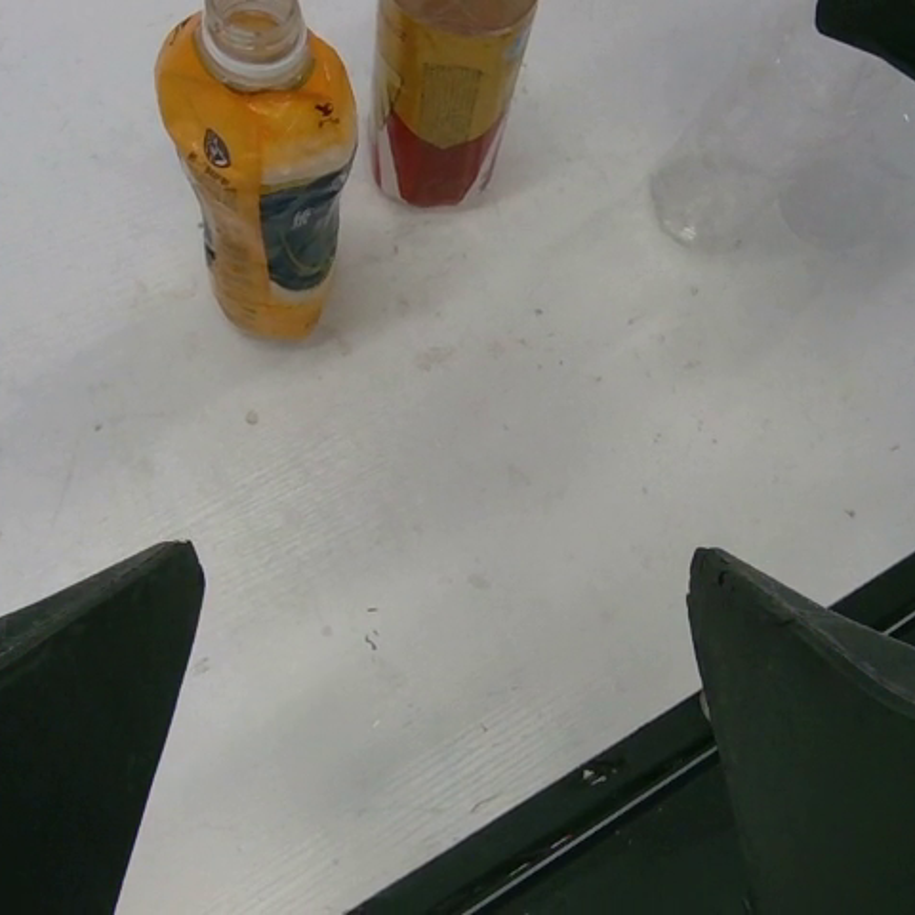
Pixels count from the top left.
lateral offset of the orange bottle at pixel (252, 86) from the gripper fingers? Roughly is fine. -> About 6cm left, I think.
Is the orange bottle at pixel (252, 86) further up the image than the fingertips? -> Yes.
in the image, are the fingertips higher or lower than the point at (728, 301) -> The fingertips are lower in the image.
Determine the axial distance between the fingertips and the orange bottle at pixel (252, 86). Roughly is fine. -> 16cm more.
